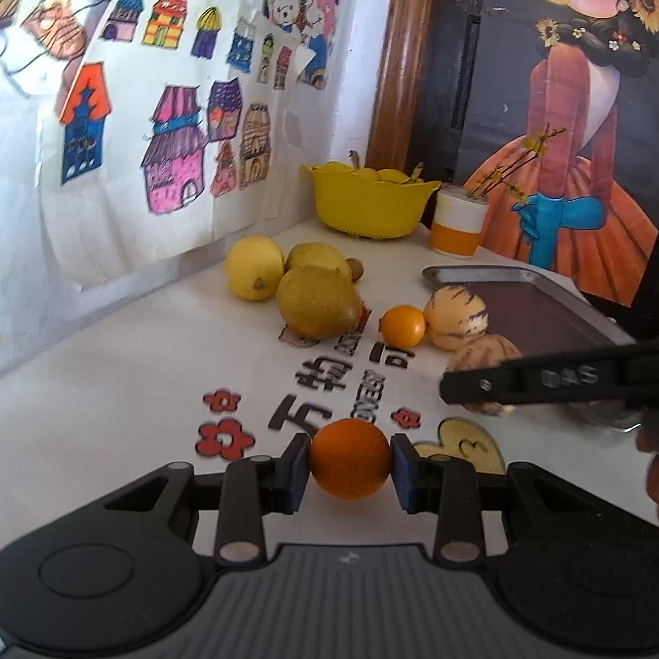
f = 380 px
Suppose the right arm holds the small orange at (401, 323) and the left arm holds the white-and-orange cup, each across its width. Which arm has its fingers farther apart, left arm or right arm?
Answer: left arm
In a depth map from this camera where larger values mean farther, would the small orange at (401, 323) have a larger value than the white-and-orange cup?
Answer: no
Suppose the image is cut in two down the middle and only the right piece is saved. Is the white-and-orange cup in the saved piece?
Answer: yes
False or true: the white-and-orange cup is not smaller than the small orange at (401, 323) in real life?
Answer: true
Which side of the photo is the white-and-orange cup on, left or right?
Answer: right
